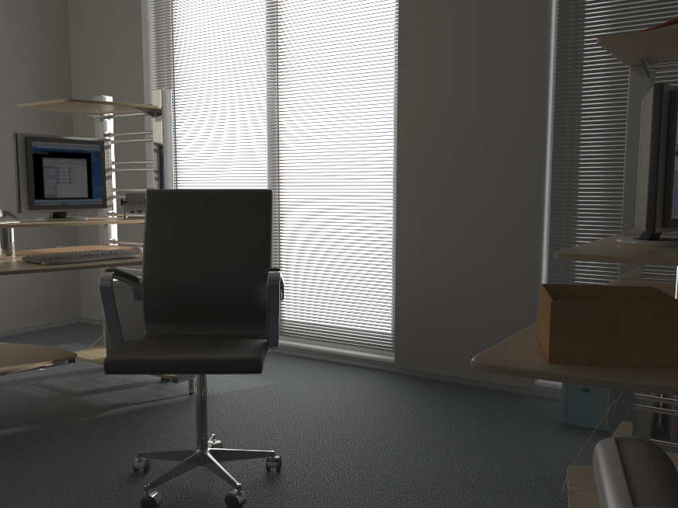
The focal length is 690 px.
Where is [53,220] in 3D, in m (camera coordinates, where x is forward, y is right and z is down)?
(3.36, -1.41, -0.17)

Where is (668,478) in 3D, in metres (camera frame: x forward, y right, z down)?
(1.49, 0.71, 0.48)

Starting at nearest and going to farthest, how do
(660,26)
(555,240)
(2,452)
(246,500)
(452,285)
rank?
(660,26) < (246,500) < (2,452) < (555,240) < (452,285)

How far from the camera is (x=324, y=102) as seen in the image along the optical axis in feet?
14.0

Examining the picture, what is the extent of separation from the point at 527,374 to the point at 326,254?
303 cm

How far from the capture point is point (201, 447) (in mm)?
2416

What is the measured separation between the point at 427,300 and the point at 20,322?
10.1 feet

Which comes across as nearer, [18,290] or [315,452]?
[315,452]

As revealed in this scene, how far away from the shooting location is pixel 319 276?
4262 millimetres

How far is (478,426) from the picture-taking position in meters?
3.05

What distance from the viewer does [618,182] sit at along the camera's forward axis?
3300 mm

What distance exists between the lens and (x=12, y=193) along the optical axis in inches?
192

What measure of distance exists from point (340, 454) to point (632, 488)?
4.74 feet

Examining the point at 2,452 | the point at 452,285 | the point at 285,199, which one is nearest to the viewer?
the point at 2,452

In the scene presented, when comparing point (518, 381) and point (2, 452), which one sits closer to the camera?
point (2, 452)

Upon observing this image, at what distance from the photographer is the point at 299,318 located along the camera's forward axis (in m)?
4.36

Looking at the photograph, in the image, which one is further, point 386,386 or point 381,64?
point 381,64

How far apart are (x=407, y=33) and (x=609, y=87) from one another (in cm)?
109

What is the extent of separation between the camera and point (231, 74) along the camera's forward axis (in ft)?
14.7

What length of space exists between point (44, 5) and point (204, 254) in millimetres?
3482

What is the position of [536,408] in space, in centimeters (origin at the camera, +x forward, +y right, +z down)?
(330, 94, 74)

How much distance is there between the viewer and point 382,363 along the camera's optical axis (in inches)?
157

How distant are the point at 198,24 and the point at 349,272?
2.08 meters
